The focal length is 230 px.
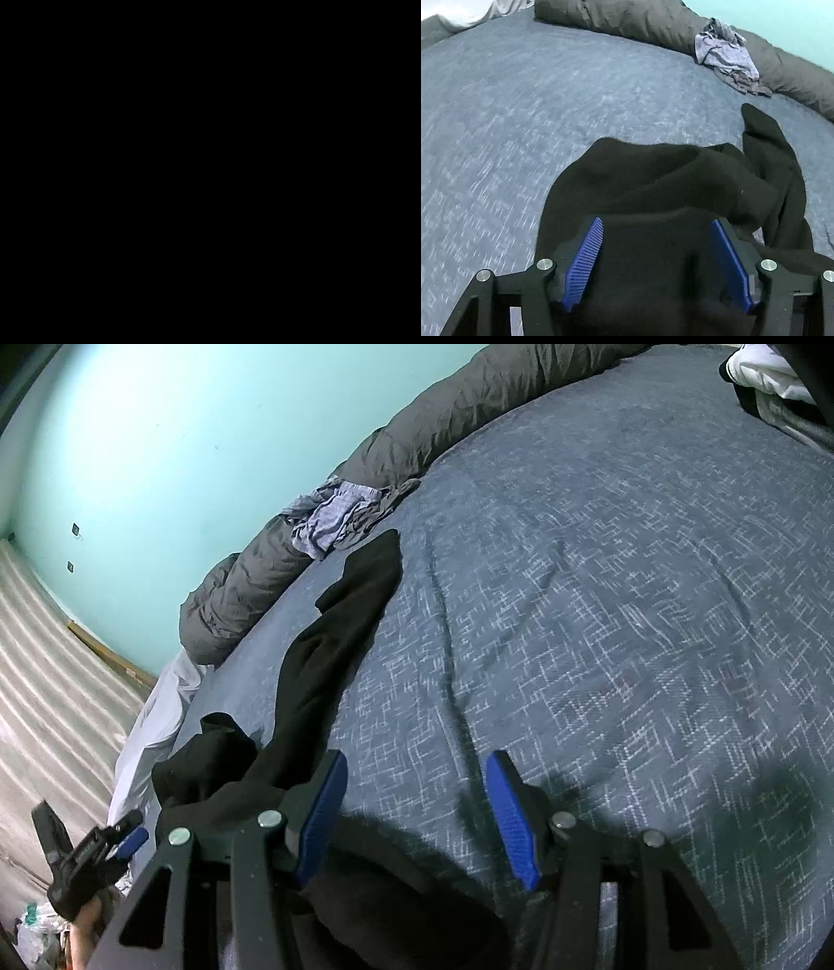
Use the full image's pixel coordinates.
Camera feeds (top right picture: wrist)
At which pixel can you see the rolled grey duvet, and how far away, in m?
(641, 9), 0.592 m

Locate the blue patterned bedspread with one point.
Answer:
[491, 115]

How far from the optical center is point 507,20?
25.36 inches

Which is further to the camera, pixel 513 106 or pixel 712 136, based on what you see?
pixel 712 136

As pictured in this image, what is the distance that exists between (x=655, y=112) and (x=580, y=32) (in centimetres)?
46.6

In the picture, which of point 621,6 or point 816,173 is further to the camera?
point 621,6

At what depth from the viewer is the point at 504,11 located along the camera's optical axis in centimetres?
67.4

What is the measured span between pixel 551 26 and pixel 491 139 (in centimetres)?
60.4

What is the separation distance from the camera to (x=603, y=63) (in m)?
0.490

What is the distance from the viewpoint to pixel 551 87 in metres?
0.374

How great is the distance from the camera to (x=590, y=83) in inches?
16.16

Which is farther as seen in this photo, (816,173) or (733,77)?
(733,77)

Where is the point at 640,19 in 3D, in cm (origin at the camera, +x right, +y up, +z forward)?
(2.8, 47.6, 60.4)

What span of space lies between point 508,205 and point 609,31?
0.663m

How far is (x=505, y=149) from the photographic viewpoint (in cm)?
25.4

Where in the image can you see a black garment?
(685, 174)

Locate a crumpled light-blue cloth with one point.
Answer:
(728,53)

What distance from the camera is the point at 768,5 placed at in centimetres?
66.9

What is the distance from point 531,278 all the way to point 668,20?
0.754 meters

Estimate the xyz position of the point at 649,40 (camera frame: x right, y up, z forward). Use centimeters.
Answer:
(6.4, 41.8, 64.8)

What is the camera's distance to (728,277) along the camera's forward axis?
3.22 inches
